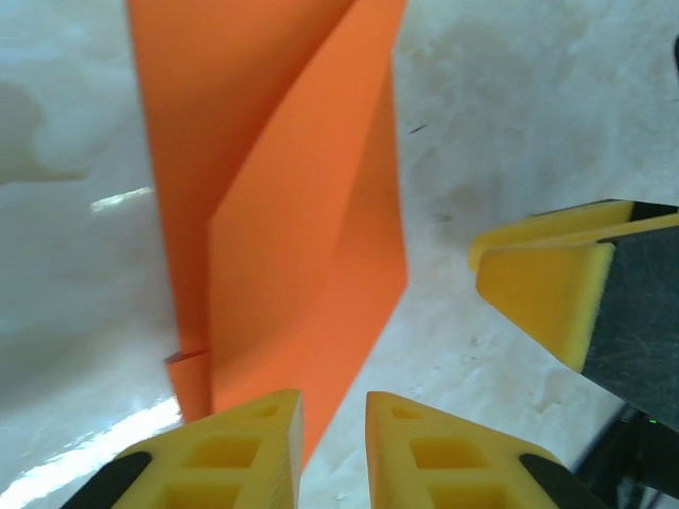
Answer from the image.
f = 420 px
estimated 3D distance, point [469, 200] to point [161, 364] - 150 millimetres
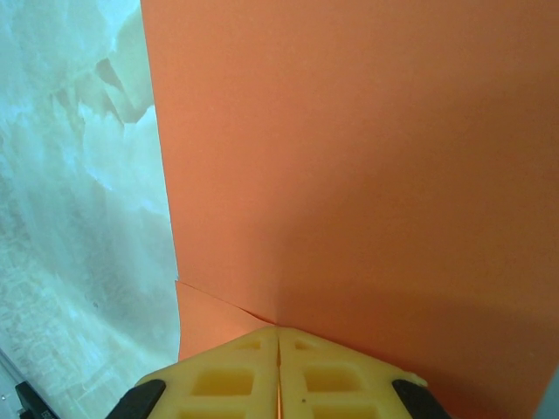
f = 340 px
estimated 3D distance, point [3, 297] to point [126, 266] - 275 millimetres
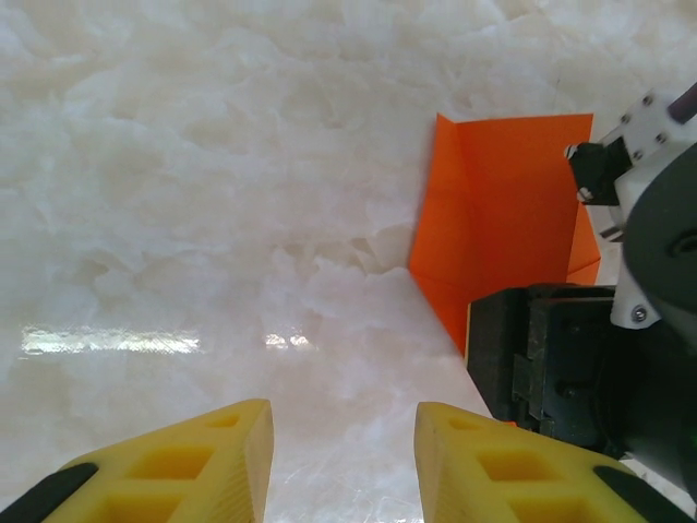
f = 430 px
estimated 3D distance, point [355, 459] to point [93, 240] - 168 millimetres
